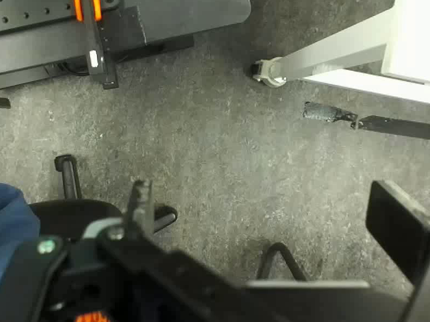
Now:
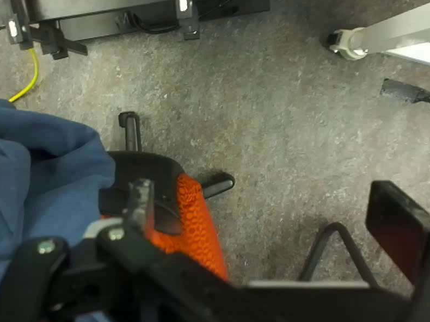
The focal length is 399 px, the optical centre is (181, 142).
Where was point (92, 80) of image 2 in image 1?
[24, 126]
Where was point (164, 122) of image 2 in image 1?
[102, 161]
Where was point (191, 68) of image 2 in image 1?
[124, 106]
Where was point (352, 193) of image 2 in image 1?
[289, 213]
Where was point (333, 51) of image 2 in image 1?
[257, 80]
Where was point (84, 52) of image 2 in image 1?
[6, 105]
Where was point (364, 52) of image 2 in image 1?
[283, 80]
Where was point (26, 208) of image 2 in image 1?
out of view
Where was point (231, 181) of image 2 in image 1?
[174, 214]
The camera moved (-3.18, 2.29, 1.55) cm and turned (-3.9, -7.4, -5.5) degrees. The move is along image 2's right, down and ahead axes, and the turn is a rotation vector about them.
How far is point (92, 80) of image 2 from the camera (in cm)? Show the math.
Same point in image 1: (24, 126)
Lens distortion: small
With the camera's turn undone = (24, 126) rotated by (3.9, 7.4, 5.5) degrees = (84, 88)
Disparity in x = 84 - 92 = -8 px, too small to triangulate
Depth by eye ≈ 125.8 cm
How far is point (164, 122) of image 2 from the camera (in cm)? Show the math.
Same point in image 1: (102, 161)
Lens distortion: small
With the camera's turn undone = (102, 161) rotated by (3.9, 7.4, 5.5) degrees = (154, 129)
Disparity in x = 154 - 164 = -10 px
Pixels from centre = 154 - 181 = -27 px
Depth = (focal length · move right - pixels from centre · move ahead) / disparity = (399 · (-3.18) - (-27) · 1.55) / (-10) = (-1268.82 - (-41.85)) / (-10) = -1226.97 / (-10) = 122.7 cm
